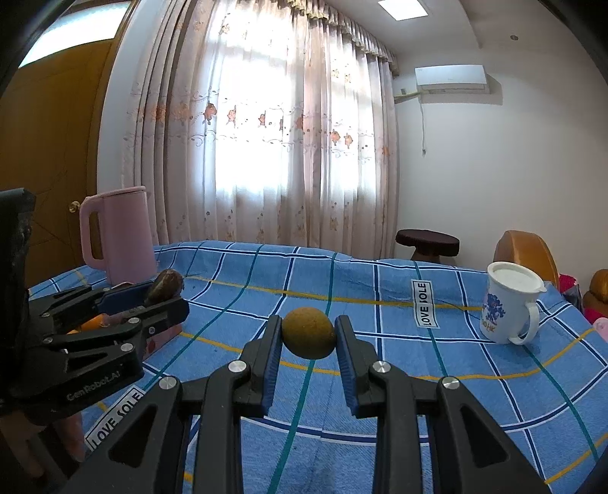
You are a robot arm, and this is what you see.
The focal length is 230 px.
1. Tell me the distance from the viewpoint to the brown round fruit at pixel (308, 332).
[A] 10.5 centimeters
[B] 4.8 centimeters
A
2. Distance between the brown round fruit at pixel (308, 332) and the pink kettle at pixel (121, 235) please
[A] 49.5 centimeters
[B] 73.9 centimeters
A
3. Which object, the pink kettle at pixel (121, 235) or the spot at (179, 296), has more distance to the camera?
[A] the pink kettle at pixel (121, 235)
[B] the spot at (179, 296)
A
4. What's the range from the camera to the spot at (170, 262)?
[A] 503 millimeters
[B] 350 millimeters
A
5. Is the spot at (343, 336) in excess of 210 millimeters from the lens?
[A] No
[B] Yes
A
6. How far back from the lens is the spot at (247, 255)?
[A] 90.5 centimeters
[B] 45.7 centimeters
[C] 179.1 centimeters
B
